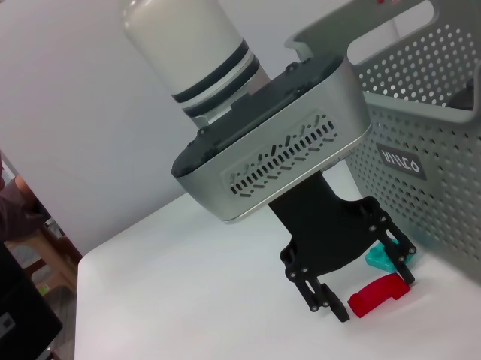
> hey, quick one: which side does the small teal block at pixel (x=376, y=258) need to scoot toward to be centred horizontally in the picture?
left
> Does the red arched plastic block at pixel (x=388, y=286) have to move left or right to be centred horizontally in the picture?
left
